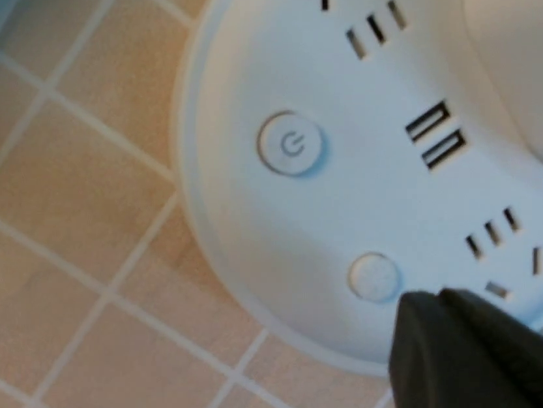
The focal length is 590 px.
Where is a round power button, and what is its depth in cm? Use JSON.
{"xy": [291, 141], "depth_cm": 14.8}
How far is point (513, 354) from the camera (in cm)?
9.0
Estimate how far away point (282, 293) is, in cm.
15.6
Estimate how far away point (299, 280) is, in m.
0.156
